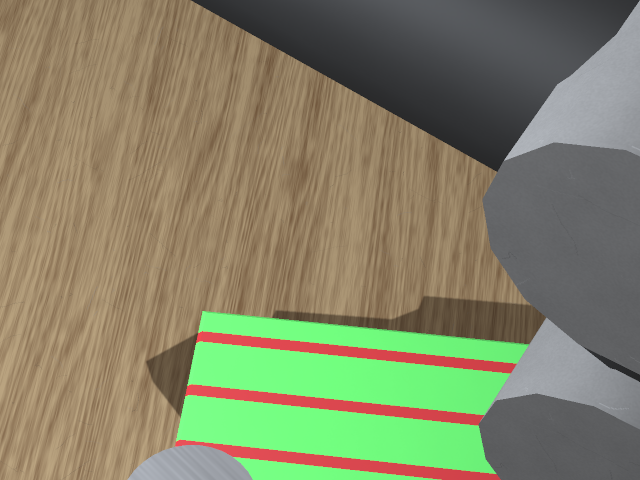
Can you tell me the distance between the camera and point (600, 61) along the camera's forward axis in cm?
39.2

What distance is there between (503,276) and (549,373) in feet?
3.601

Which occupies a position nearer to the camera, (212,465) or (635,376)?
(212,465)

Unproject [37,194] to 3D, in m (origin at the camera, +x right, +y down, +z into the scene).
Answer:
(-0.286, -0.046, 1.618)

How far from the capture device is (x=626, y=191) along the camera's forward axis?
1.217 ft

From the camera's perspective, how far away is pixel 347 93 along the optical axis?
5.556 feet

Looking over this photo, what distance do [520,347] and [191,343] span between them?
0.825 meters

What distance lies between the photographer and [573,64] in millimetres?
401

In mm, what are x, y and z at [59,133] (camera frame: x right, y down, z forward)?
(-271, -111, 1665)

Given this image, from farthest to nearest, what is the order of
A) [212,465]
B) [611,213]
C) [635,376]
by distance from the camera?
[635,376]
[611,213]
[212,465]

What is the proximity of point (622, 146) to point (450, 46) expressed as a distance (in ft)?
0.240

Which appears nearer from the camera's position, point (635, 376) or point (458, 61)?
point (458, 61)

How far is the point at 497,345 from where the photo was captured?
71.7cm

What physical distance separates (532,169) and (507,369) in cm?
33.5

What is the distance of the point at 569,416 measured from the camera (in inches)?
17.99

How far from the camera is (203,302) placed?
153.9 cm

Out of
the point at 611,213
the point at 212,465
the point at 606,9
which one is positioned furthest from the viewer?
the point at 606,9

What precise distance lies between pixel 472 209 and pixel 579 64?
1.205 metres

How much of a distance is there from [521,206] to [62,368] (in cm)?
114.5

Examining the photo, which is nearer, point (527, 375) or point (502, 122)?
point (502, 122)

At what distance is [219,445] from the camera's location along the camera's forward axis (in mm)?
688

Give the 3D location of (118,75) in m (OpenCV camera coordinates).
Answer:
(-0.216, -0.176, 1.712)

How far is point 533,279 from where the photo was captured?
417 mm
